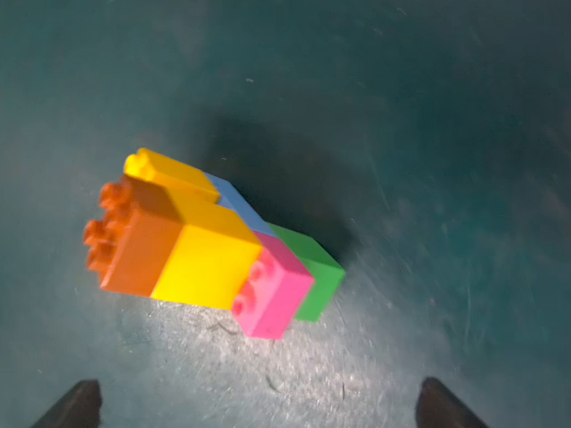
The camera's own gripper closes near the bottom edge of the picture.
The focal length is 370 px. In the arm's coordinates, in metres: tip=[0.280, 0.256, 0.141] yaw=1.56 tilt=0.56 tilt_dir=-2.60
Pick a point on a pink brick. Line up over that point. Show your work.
Pink brick: pixel (275, 292)
Spot straight below the gripper: (298, 318)
Error right in the picture: about -0.007 m
Error up in the picture: about 0.014 m
Picture right, in the arm's axes = (cos(yaw), sin(yaw)) = (cos(1.56), sin(1.56)) = (0.011, 1.000)
Picture up, in the arm's axes = (-sin(yaw), cos(yaw)) = (-1.000, 0.011)
Move = error right * picture right + error up * picture up = -0.007 * (0.011, 1.000) + 0.014 * (-1.000, 0.011) = (-0.014, -0.007) m
New position = tip + move = (0.280, 0.256) + (-0.014, -0.007) = (0.266, 0.249) m
Distance to move = sqrt((-0.014)^2 + (-0.007)^2) = 0.016 m
Lined up before moving (within 0.02 m)? 0.016 < 0.02, so yes
